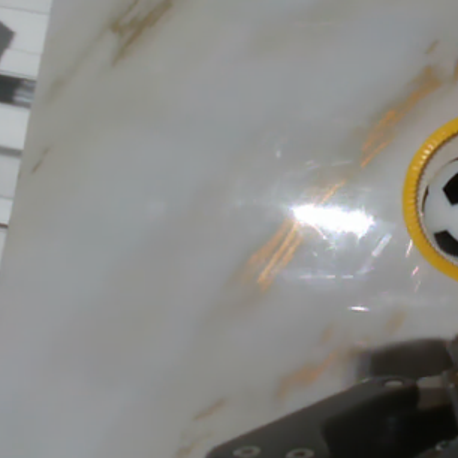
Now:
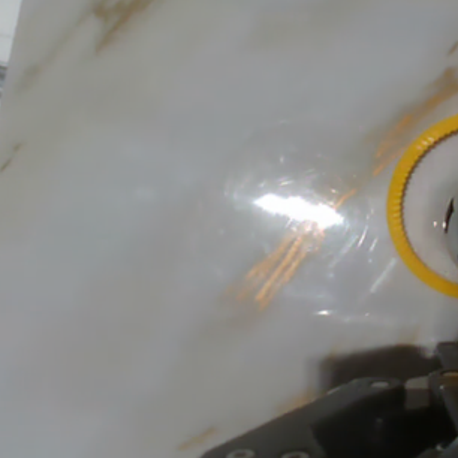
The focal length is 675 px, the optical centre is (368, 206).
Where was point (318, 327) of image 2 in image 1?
[317, 307]
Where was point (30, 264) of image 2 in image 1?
[59, 254]
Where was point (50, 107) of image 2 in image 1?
[74, 114]
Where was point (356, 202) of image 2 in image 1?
[348, 192]
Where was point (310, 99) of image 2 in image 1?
[303, 99]
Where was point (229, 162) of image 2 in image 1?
[232, 158]
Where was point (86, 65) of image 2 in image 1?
[105, 76]
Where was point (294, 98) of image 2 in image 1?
[288, 99]
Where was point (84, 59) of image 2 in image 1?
[103, 71]
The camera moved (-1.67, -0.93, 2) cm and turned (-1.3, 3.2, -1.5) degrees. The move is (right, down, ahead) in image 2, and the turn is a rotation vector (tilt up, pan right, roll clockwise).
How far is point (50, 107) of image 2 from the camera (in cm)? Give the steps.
In image 1: (74, 114)
Lens distortion: small
Corrected for the turn = (74, 114) rotated by (1.3, -3.2, 1.5) degrees = (30, 87)
Disparity in x = 30 − 50 = -20 px
Pixels from centre = 30 − 368 = -338 px
Depth = (focal length × move right − pixels from centre × move ahead) ÷ disparity = (675 × (-1.67) − (-338) × 2) ÷ (-20) = (-1127.25 − (-676)) ÷ (-20) = -451.25 ÷ (-20) = 22.6 cm
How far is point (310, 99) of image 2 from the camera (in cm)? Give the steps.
In image 1: (303, 99)
Lens distortion: small
Corrected for the turn = (303, 99) rotated by (1.3, -3.2, 1.5) degrees = (267, 80)
Disparity in x = 267 − 310 = -43 px
Pixels from centre = 267 − 368 = -101 px
Depth = (focal length × move right − pixels from centre × move ahead) ÷ disparity = (675 × (-1.67) − (-101) × 2) ÷ (-43) = (-1127.25 − (-202)) ÷ (-43) = -925.25 ÷ (-43) = 21.5 cm
